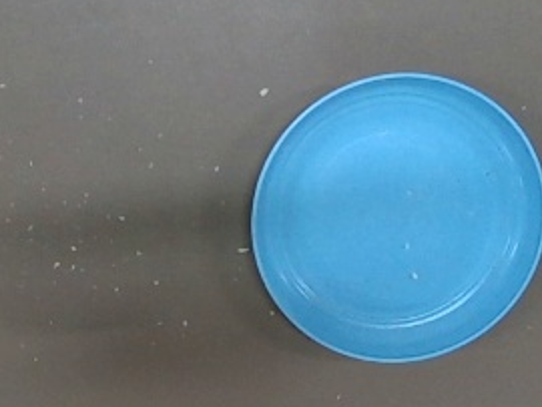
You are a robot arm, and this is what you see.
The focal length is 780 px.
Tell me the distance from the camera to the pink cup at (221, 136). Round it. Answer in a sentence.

This photo doesn't show any pink cup.

